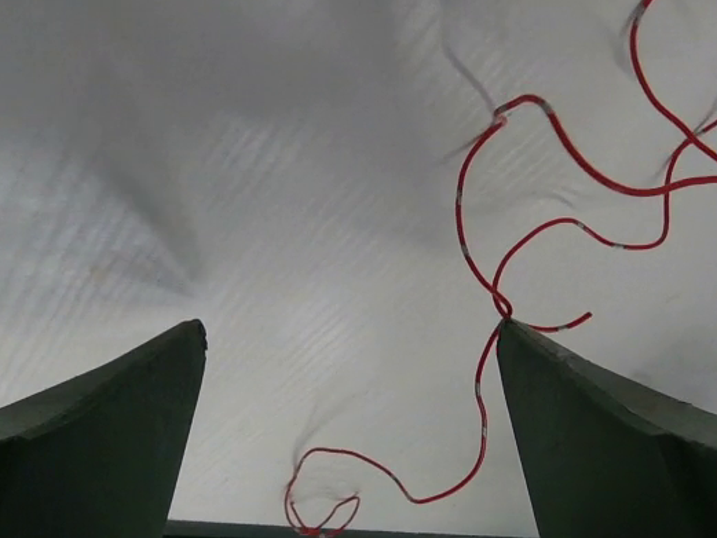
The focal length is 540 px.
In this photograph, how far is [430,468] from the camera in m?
0.29

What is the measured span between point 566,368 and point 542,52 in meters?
0.07

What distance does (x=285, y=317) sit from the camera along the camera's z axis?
16.9 centimetres

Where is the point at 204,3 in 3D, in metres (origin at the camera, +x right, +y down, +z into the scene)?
(-0.028, -0.049, 0.098)

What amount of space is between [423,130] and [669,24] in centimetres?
6.3

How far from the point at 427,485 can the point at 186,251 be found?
0.23 m

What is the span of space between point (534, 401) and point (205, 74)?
0.10 meters

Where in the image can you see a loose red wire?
[482, 405]

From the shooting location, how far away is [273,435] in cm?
22.2

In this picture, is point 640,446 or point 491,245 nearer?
point 640,446

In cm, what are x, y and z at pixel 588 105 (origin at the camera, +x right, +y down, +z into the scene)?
(5.9, -4.2, 13.8)

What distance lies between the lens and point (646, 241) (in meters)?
0.19

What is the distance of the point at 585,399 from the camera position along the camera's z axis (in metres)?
0.09

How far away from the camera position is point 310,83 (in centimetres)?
11.5

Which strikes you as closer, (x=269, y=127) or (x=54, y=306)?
(x=269, y=127)

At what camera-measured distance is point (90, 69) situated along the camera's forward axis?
0.10 meters

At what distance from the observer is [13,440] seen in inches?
2.68

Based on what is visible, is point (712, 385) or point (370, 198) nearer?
point (370, 198)
